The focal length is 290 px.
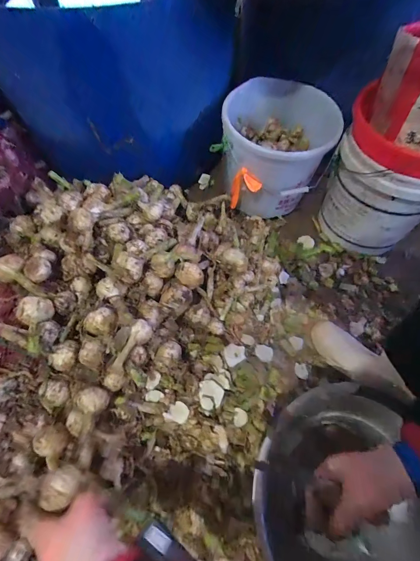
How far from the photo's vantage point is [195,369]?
1.765 ft

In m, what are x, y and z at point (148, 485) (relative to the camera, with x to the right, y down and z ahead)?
(-0.104, 0.347, 0.491)

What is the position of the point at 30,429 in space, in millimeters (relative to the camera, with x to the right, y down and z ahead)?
(-285, 236, 458)

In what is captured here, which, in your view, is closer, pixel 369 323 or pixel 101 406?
pixel 101 406

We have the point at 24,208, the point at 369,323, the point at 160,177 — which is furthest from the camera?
the point at 160,177

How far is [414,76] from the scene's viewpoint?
52.8 cm

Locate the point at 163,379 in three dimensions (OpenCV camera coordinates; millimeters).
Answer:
(-81, 171, 501)

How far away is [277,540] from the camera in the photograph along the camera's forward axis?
48.0 cm

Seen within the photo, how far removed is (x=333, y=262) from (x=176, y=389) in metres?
0.51

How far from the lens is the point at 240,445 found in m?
0.50

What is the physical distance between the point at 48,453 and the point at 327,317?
1.959 ft

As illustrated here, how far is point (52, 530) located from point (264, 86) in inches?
35.74

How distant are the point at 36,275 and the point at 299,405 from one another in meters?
0.52

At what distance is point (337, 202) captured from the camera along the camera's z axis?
2.307ft

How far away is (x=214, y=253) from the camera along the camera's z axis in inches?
24.81

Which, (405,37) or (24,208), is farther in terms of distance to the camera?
(24,208)

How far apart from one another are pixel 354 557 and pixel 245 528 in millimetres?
175

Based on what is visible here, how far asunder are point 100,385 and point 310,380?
1.285 feet

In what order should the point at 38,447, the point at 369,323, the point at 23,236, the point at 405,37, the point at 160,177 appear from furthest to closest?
the point at 160,177
the point at 369,323
the point at 23,236
the point at 405,37
the point at 38,447

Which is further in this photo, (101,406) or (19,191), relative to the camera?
(19,191)

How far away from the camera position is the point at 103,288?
0.51 m

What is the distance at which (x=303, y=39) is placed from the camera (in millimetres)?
503

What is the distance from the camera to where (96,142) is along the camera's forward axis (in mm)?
857
